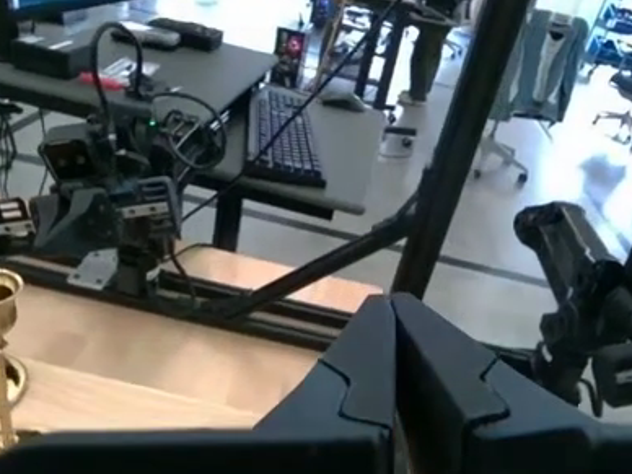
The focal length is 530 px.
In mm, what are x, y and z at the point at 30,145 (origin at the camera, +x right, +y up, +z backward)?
(-1503, 482, -2798)

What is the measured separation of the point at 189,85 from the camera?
1.124 m

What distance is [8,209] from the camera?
50.7 cm

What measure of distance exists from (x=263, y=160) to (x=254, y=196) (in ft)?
0.228

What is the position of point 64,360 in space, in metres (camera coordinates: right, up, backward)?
(-0.302, -0.149, -0.647)

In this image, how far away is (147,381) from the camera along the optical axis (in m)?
0.645

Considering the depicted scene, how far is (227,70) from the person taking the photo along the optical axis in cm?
127.2

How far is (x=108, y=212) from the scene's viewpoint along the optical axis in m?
0.500

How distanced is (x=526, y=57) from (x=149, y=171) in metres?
3.469

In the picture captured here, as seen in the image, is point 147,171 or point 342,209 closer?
point 147,171

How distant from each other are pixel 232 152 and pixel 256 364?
50.6cm

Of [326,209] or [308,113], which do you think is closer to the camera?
[326,209]

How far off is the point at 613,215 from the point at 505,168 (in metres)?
0.842

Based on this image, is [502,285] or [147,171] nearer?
[147,171]

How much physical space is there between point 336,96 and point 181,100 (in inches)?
21.03

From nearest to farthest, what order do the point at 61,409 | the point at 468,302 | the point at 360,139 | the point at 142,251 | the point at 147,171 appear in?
the point at 61,409 → the point at 147,171 → the point at 142,251 → the point at 360,139 → the point at 468,302

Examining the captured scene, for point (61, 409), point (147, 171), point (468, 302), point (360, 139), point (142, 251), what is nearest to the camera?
point (61, 409)

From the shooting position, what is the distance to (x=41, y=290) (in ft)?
2.412

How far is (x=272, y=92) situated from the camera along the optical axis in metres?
1.337

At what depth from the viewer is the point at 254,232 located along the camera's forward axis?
260.3cm

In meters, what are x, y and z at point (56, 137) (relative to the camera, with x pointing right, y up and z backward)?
(-0.244, 0.094, -0.500)

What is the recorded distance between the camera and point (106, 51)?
3.719ft

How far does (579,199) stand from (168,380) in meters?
3.779
